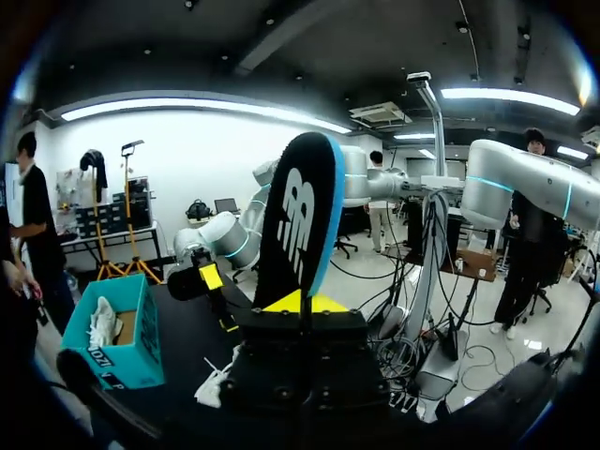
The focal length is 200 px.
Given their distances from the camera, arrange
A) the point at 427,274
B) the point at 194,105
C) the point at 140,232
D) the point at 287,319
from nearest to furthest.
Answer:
the point at 287,319, the point at 427,274, the point at 140,232, the point at 194,105

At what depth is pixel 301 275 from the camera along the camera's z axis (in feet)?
0.38

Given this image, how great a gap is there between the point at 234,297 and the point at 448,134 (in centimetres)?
692.5

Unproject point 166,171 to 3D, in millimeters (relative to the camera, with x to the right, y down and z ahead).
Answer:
(-2270, -822, 2610)

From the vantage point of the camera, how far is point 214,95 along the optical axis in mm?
2506

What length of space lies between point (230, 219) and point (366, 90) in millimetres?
4916

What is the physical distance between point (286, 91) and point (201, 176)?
2.44 metres

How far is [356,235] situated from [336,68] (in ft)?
12.24

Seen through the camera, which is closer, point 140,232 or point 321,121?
point 140,232

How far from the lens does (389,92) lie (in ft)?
12.25

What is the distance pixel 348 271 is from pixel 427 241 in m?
2.01

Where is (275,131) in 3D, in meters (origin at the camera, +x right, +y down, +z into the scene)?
(-0.608, -1.874, 3.831)

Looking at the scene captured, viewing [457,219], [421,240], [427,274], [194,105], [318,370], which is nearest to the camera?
[318,370]

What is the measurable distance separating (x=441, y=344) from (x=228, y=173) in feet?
12.21

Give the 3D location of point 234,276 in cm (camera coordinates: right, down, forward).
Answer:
(-90.4, 72.0, 240.2)

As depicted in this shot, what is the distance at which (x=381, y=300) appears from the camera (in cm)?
190.5

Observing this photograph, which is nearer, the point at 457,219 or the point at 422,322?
the point at 422,322

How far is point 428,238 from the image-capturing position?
759 millimetres

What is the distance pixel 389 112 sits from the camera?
354.1cm

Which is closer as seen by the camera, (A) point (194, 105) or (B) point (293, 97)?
(A) point (194, 105)

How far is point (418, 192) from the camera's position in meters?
0.74

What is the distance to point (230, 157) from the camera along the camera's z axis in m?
3.32

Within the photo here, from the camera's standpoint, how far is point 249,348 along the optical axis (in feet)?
0.22
